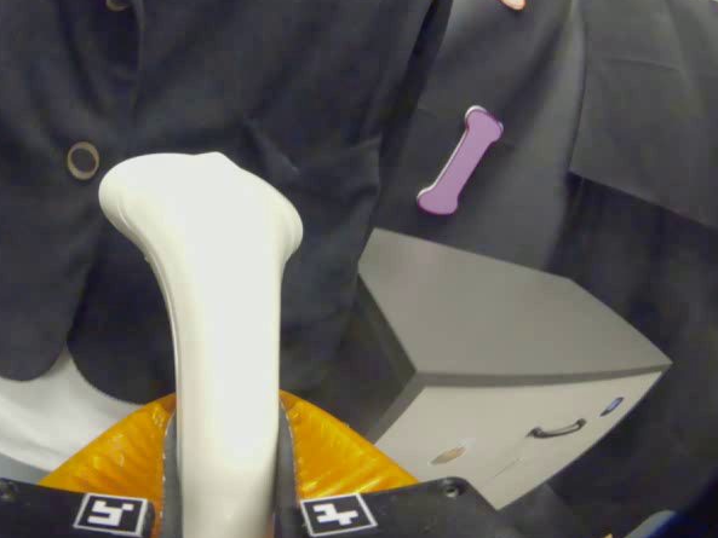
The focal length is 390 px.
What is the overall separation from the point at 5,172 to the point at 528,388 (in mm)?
409

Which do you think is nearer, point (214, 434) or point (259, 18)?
point (214, 434)

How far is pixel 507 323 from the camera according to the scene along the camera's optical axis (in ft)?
1.195

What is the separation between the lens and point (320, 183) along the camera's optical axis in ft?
0.755

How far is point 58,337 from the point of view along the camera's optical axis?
188 mm

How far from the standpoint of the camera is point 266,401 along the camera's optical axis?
0.359 feet

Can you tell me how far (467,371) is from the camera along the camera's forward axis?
0.830 feet

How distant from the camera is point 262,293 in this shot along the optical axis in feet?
0.401

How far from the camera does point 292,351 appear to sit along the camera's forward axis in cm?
28.4

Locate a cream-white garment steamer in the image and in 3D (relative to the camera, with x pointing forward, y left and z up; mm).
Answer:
(218, 319), at (110, 41, -18)

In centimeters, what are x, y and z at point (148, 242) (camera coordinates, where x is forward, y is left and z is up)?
(11.5, 6.9, 1.0)

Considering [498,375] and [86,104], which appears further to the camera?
[498,375]

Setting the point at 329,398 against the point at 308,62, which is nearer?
the point at 308,62

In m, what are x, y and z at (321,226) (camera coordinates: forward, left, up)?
(0.247, 0.024, 0.031)

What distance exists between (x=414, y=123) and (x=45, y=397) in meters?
0.839

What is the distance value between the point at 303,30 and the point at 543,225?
103.6 centimetres

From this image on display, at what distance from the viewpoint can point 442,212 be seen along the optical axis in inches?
37.58

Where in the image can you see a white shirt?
(18, 410)

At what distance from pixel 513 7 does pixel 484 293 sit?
0.880 metres

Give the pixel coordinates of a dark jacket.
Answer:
[177, 79]

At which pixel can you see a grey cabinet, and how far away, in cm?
[515,331], 34.7 cm
